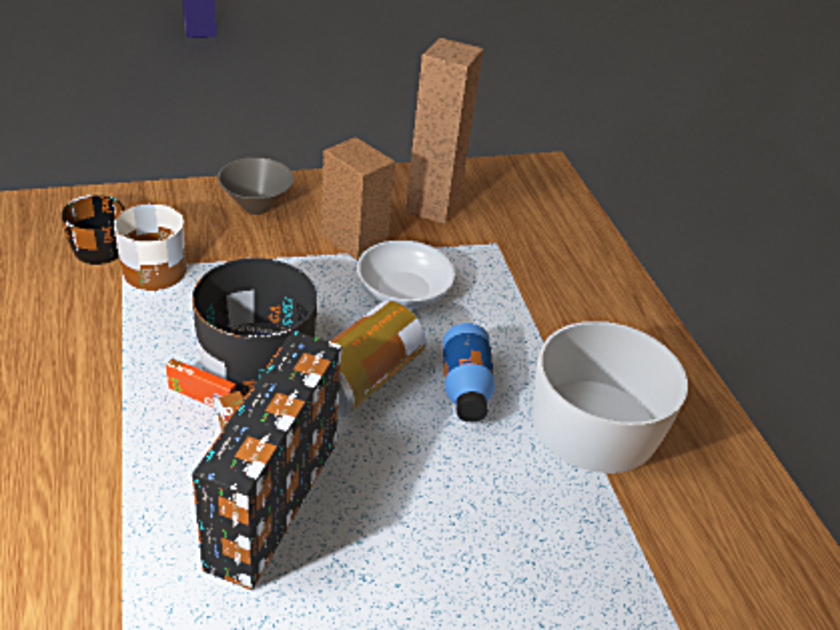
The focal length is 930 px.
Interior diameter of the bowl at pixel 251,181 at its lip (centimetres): 8.7 centimeters
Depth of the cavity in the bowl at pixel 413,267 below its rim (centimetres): 2.6 centimeters
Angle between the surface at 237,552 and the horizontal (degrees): 90°
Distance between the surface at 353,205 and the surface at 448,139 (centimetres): 13.9 centimeters
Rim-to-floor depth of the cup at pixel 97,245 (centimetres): 4.3 centimeters
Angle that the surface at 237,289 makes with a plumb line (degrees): 2°
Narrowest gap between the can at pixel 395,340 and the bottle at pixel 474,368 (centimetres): 2.0 centimeters
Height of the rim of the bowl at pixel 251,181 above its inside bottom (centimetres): 4.0 centimeters
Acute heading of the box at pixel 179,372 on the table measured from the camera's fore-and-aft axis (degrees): 71°
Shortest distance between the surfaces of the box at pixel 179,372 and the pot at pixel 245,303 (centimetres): 1.1 centimeters
